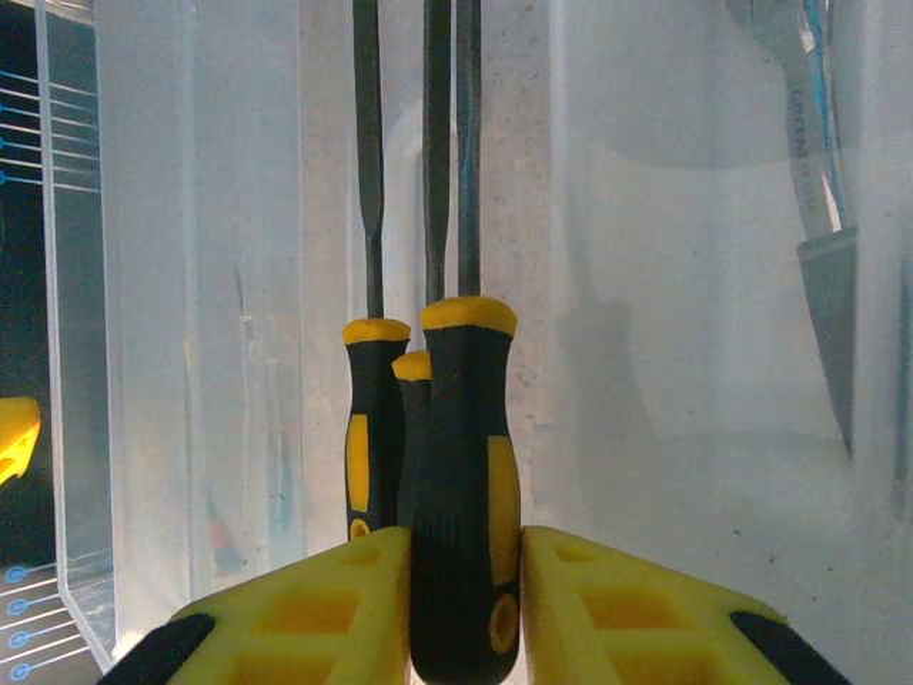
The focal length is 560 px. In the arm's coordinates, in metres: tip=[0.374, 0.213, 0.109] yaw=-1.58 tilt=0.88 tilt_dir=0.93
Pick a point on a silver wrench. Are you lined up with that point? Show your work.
Silver wrench: pixel (820, 214)
Where the gripper would land if it went straight down: (466, 555)
Error right in the picture ≈ 0.032 m
Error up in the picture ≈ 0.067 m
Picture right, in the arm's axes = (cos(yaw), sin(yaw)) = (cos(-1.58), sin(-1.58)) = (-0.009, -1.000)
Picture up, in the arm's axes = (-sin(yaw), cos(yaw)) = (1.000, -0.009)
Move = error right × picture right + error up × picture up = 0.032 × (-0.009, -1.000) + 0.067 × (1.000, -0.009) = (0.067, -0.033) m
Goal = tip + move = (0.374, 0.213) + (0.067, -0.033) = (0.441, 0.180) m
Distance to move = √(0.067² + (-0.033)²) = 0.075 m
Lined up (within 0.02 m)? 0.075 ≥ 0.02, so no
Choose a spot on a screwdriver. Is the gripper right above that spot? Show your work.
Screwdriver: pixel (464, 485)
Where the gripper would land if it went straight down: (466, 555)
Error right in the picture ≈ 0.003 m
Error up in the picture ≈ 0.013 m
Picture right, in the arm's axes = (cos(yaw), sin(yaw)) = (cos(-1.58), sin(-1.58)) = (-0.009, -1.000)
Picture up, in the arm's axes = (-sin(yaw), cos(yaw)) = (1.000, -0.009)
Move = error right × picture right + error up × picture up = 0.003 × (-0.009, -1.000) + 0.013 × (1.000, -0.009) = (0.013, -0.003) m
Goal = tip + move = (0.374, 0.213) + (0.013, -0.003) = (0.387, 0.210) m
Distance to move = √(0.013² + (-0.003)²) = 0.013 m
Lined up (within 0.02 m)? 0.013 < 0.02, so yes
